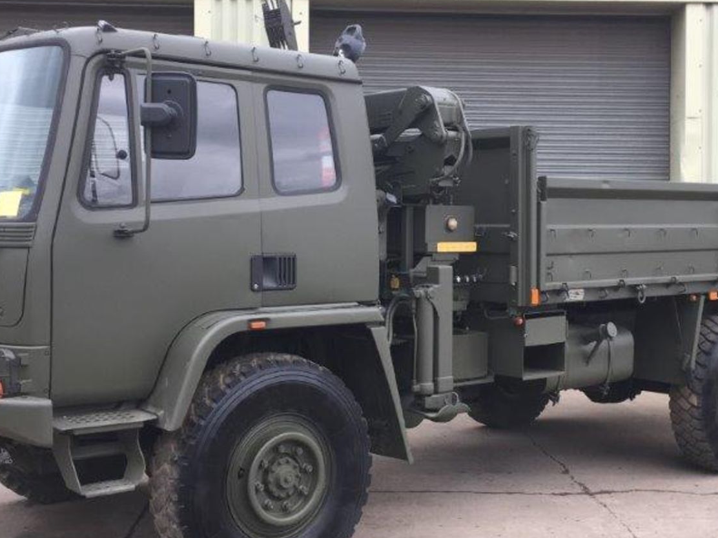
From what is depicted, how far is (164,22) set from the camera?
1109 centimetres

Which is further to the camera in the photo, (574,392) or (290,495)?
(574,392)

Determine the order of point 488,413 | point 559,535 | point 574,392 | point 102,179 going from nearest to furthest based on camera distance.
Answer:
point 102,179 < point 559,535 < point 488,413 < point 574,392

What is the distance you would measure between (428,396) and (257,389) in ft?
4.54

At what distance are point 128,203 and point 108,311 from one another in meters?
0.48

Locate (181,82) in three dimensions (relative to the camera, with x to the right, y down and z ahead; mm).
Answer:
(-761, -800, 4358)

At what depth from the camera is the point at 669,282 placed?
6.65 meters

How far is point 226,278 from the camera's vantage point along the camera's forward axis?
15.7 feet

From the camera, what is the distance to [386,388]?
17.4ft

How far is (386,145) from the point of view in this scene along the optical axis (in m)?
5.96

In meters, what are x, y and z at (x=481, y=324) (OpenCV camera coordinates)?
(0.77, 0.35, 6.33)

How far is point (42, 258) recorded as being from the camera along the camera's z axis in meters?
4.22

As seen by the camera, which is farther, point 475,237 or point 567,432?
point 567,432

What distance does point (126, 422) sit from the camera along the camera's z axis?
4.43 metres

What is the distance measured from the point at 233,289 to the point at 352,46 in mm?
1864

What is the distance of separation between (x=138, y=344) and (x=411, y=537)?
209 centimetres

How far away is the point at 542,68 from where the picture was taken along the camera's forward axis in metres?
11.4

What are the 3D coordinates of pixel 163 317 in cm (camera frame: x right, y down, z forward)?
(-88, 22, 459)

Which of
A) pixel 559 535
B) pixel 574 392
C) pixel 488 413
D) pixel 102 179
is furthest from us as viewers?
pixel 574 392

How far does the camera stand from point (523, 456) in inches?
302

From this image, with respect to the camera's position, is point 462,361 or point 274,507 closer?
point 274,507

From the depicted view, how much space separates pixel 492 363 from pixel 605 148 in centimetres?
583

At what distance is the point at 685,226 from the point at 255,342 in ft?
10.6
